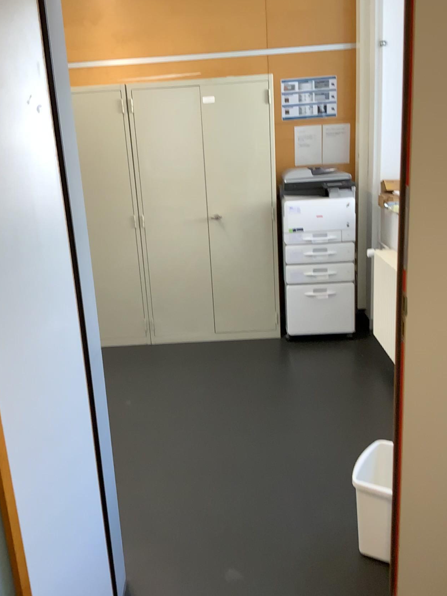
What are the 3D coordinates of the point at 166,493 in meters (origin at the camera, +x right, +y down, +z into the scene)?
(-0.25, 0.86, 2.56)

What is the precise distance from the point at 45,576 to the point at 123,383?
2267 mm

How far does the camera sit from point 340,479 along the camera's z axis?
8.55ft

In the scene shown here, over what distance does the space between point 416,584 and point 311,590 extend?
360 millimetres

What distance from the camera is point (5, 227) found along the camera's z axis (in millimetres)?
1282

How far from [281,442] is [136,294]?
182 centimetres

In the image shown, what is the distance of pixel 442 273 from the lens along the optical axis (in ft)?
5.05

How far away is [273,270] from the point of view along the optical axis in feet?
13.9

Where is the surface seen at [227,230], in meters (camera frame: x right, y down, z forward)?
(0.03, -0.49, 4.15)

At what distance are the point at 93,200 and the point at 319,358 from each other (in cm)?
196

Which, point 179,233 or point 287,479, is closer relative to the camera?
point 287,479

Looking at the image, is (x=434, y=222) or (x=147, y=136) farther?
(x=147, y=136)

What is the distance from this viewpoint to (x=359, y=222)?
414cm

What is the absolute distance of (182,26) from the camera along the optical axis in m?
4.22

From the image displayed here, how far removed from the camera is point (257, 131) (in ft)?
12.9

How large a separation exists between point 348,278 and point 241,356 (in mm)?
948

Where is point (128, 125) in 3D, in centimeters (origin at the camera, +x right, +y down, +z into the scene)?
(-66, -120, 396)

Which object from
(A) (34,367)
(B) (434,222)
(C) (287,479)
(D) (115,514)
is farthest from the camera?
(C) (287,479)

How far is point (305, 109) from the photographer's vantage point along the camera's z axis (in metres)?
4.37

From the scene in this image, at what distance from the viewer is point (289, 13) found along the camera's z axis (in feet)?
13.7

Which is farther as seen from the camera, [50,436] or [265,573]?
[265,573]

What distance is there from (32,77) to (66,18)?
10.8 ft

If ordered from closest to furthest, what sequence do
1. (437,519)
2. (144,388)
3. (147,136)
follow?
(437,519) → (144,388) → (147,136)
